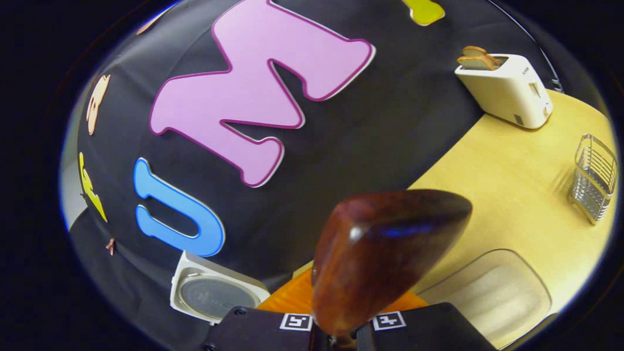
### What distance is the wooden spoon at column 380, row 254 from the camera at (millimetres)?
Estimated at 38 millimetres.

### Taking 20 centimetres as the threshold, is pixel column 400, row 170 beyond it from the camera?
Yep

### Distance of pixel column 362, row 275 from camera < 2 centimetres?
Nope

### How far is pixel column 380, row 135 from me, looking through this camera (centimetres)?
Around 35.6 centimetres.

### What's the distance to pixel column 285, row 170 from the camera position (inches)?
Close to 14.4 inches.

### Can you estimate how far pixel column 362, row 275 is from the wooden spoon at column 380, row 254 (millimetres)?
8 millimetres or so.

